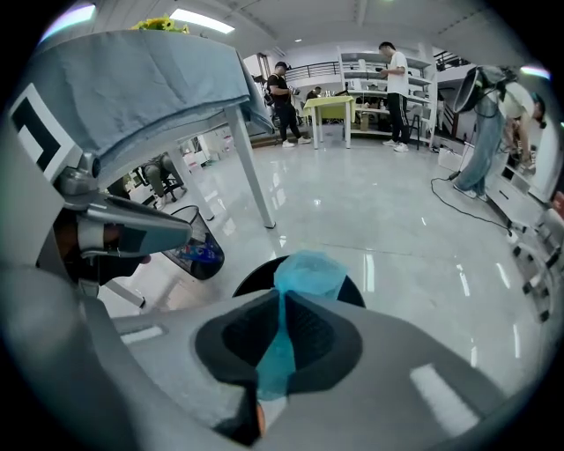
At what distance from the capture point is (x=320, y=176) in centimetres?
108.5

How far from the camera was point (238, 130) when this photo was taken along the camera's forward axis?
390 mm

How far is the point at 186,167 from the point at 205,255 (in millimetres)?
571

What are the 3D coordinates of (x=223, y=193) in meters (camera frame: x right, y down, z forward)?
(-0.589, -0.309, 1.221)

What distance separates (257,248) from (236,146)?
444 millimetres

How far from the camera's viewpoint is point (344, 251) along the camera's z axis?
51.2 cm

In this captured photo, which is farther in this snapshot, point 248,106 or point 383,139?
point 383,139

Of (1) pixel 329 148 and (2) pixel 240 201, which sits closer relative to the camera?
(2) pixel 240 201

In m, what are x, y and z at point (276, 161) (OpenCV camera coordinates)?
(-0.097, -0.859, 1.701)

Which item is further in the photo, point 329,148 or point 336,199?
point 329,148

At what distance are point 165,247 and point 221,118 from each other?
496mm

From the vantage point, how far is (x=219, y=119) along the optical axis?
37.3cm

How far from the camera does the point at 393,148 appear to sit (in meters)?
1.61

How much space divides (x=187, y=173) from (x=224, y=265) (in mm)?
601

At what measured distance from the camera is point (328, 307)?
0.07 meters

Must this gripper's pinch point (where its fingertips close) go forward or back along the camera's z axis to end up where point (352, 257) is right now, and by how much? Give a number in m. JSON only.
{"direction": "forward", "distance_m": 0.376}

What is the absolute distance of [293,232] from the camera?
2.125 feet

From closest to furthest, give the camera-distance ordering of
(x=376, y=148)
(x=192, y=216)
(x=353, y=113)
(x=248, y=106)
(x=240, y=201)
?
(x=248, y=106) → (x=192, y=216) → (x=240, y=201) → (x=353, y=113) → (x=376, y=148)

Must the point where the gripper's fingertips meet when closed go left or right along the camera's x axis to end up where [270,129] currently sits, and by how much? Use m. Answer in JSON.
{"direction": "left", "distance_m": 0.037}

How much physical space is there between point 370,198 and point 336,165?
26.67 inches

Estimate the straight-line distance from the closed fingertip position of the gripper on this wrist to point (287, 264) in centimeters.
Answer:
2.3

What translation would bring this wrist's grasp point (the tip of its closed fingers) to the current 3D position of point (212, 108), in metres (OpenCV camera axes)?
(-0.180, -0.361, 0.153)

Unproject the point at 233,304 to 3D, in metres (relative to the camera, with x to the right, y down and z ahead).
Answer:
(-0.032, 0.051, 0.075)

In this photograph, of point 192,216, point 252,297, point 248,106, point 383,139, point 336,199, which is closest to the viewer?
point 252,297

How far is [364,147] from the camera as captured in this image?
5.647ft

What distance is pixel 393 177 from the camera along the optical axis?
2.956 ft

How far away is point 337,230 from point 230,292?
54.2 centimetres
